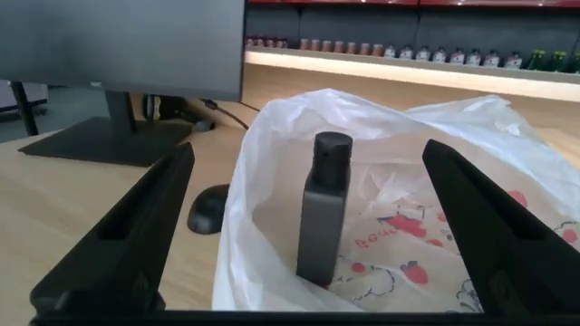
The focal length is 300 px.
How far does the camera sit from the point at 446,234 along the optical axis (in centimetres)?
36.3

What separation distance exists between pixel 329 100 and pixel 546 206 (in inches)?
10.02

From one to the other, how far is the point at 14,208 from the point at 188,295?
278 millimetres

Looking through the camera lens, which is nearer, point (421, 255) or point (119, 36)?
point (421, 255)

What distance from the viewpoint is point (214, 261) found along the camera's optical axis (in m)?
0.313

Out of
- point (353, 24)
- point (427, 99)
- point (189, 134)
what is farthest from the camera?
point (353, 24)

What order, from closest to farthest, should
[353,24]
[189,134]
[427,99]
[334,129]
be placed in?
[334,129]
[427,99]
[189,134]
[353,24]

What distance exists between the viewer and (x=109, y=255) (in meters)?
0.069

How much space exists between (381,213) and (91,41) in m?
0.553

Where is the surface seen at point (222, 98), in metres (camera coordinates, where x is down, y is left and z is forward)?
(-0.106, 0.108, 0.488)

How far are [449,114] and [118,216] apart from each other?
0.323m

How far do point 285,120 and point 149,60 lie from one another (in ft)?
1.135

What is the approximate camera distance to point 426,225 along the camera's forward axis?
37.7 centimetres

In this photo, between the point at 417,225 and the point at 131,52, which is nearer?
the point at 417,225

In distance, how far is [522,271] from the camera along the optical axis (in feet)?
0.222

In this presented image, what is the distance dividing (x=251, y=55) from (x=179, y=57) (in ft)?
0.387

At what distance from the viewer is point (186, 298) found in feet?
0.884

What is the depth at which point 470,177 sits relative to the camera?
0.313 feet

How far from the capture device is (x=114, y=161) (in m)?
0.490

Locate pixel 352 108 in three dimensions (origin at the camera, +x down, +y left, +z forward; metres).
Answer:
(-0.056, -0.067, 0.308)

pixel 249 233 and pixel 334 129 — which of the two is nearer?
pixel 249 233

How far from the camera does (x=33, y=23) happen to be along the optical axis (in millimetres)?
508

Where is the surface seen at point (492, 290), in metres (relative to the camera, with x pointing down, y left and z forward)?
(0.034, -0.054, 0.079)
